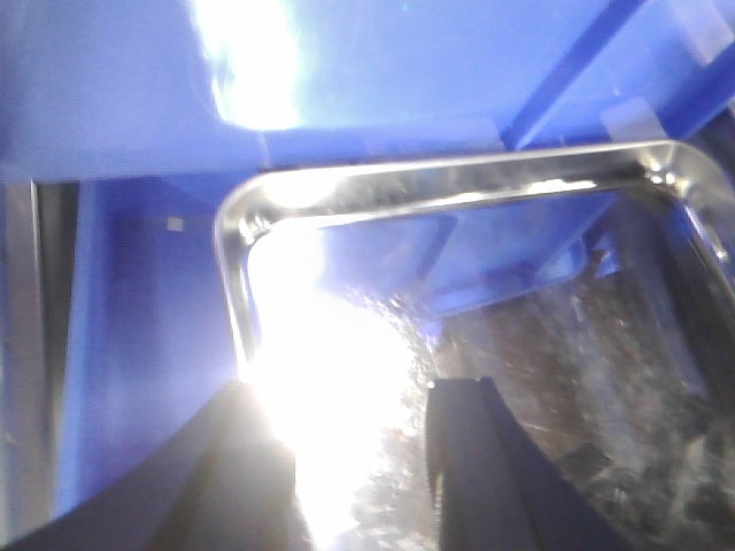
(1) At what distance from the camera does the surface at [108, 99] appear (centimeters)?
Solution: Approx. 18.7 centimeters.
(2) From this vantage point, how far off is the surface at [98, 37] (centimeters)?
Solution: Approx. 16.5 centimeters.
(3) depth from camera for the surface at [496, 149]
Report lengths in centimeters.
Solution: Approx. 27.3 centimeters.
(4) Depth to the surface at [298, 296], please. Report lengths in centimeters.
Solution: Approx. 25.9 centimeters.
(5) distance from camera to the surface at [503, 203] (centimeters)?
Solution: Approx. 29.6 centimeters.
